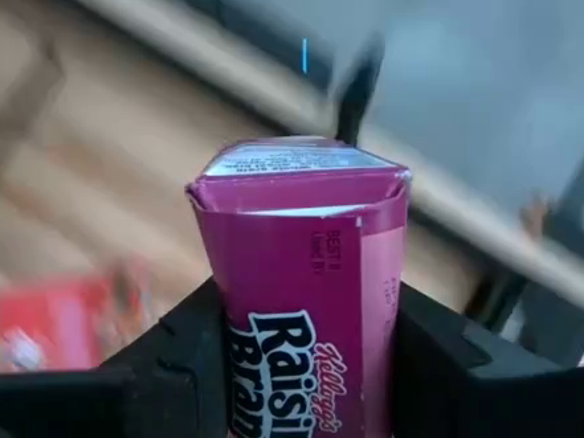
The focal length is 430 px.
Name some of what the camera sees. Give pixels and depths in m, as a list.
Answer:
- magenta Raisin Bran cereal box (297,279): 0.073 m

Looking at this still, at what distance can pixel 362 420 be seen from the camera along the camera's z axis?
7.9 cm

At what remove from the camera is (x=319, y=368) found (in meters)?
0.077

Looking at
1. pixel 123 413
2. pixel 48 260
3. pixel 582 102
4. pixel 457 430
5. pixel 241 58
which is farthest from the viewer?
pixel 582 102

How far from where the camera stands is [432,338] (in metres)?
0.070

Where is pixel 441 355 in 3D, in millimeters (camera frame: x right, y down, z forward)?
(23, 21, 67)

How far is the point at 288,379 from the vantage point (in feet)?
0.251

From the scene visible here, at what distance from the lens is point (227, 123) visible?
33.5cm

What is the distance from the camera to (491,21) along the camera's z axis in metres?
0.376

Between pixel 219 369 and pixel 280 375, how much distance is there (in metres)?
0.013

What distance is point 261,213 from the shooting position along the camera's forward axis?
0.233ft

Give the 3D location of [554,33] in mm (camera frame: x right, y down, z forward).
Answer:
(227, -161, 382)

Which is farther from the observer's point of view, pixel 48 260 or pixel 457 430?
pixel 48 260

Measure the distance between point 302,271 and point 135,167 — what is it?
0.285m

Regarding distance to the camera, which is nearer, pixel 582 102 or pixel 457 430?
pixel 457 430

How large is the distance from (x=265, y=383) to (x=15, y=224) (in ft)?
1.034

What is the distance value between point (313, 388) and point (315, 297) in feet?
0.057

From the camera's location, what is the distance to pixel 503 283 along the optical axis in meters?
0.347
